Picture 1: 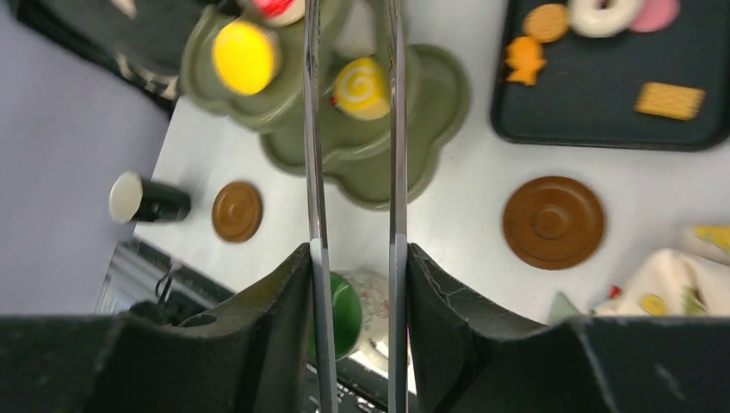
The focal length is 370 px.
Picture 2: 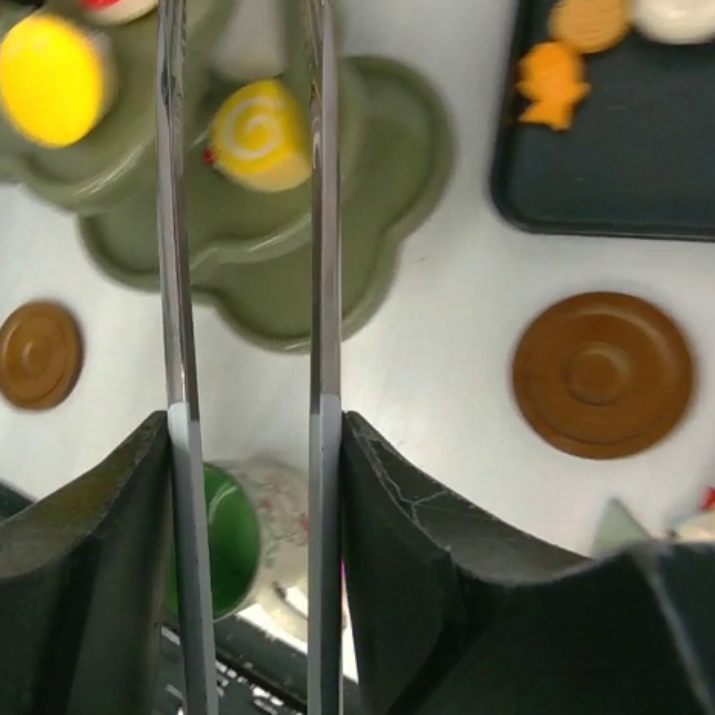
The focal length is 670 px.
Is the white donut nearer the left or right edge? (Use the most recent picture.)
Right

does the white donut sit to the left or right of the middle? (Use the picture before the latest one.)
Right

